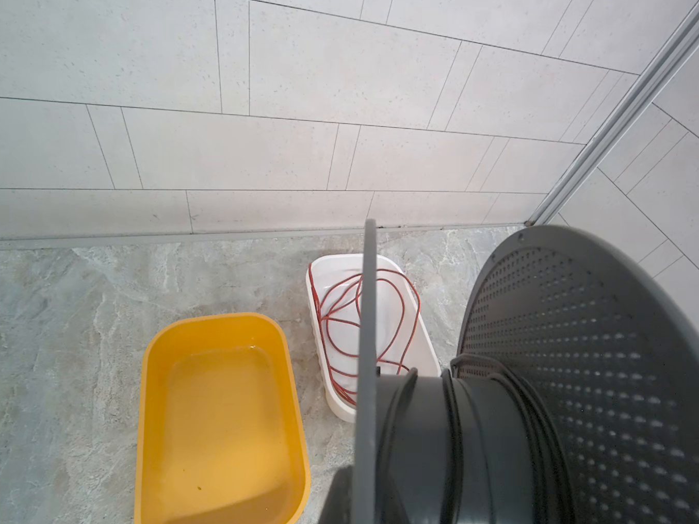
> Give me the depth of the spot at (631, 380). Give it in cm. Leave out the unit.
7.8
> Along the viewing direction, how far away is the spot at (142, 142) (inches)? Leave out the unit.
19.7
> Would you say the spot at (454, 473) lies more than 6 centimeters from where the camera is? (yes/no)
yes
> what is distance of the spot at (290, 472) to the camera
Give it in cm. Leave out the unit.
39.7
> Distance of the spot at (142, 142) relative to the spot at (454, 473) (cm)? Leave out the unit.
55.7
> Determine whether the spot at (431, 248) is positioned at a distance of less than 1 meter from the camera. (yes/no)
yes
